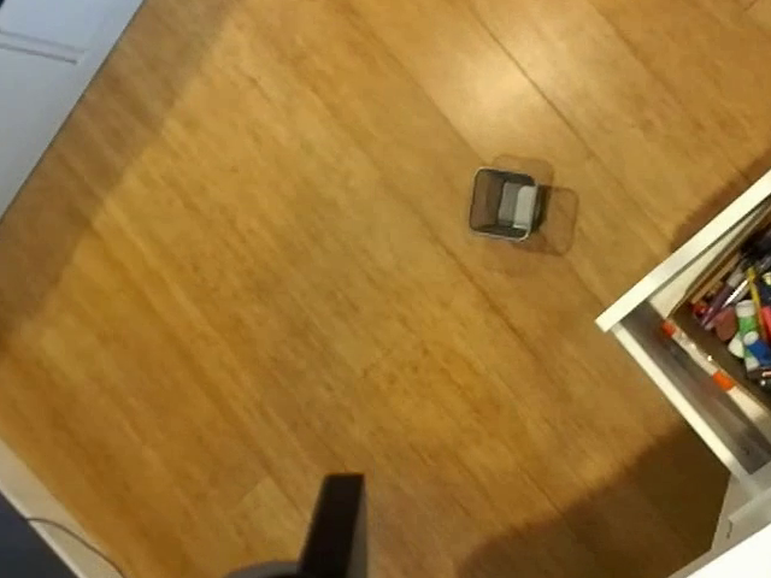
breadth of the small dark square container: 111 millimeters
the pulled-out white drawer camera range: 842 millimeters
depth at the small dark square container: 1365 millimeters
